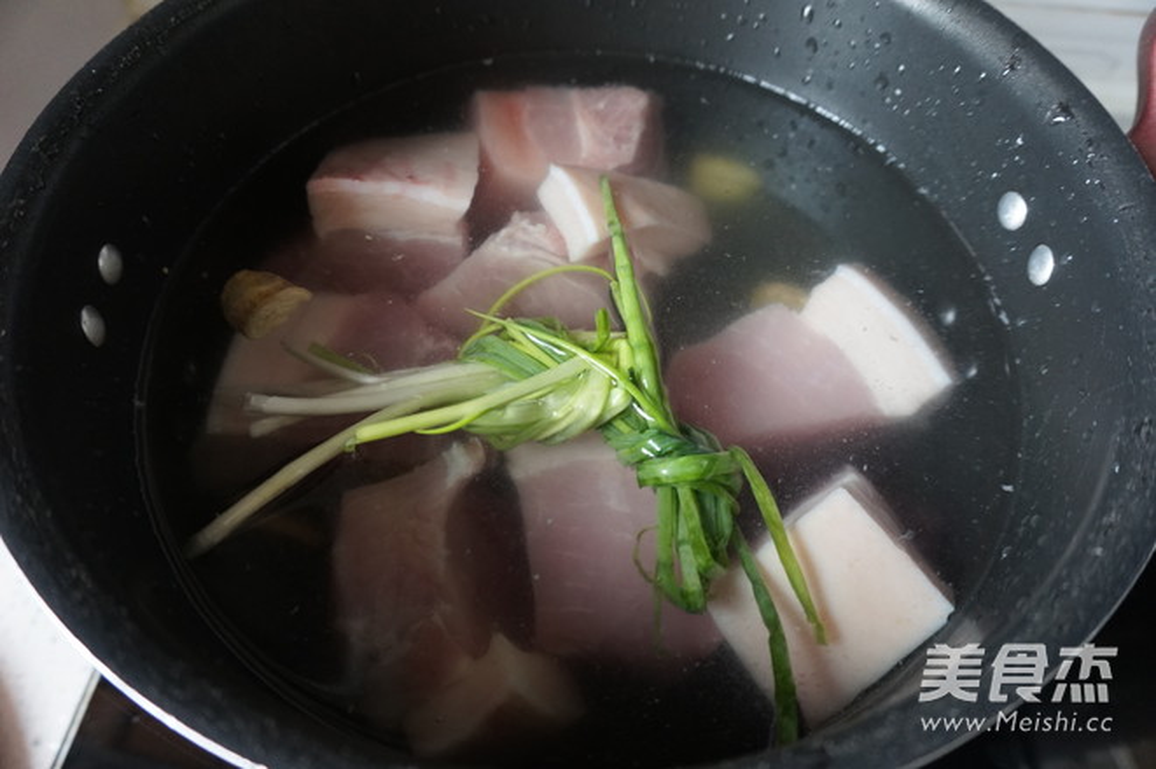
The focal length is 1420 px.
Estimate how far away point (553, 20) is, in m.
0.378
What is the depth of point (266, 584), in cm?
30.9
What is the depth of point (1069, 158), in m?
0.312
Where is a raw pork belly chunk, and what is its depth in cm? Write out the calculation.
Pixel: (439, 614)
Opposite edges: (394, 478), (485, 743)
Span in the image = √((485 − 394)² + (743 − 478)²) = 280 px
Physical span ≈ 6.0 cm
Distance = focal length × physical span ÷ span in the image = 1420 × 6.0 ÷ 280 = 30.4 cm
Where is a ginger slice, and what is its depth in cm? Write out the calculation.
Pixel: (259, 301)
Opposite edges: (221, 306), (312, 294)
Span in the image = √((312 − 221)² + (306 − 294)²) = 92 px
Physical span ≈ 2.2 cm
Distance = focal length × physical span ÷ span in the image = 1420 × 2.2 ÷ 92 = 34.0 cm
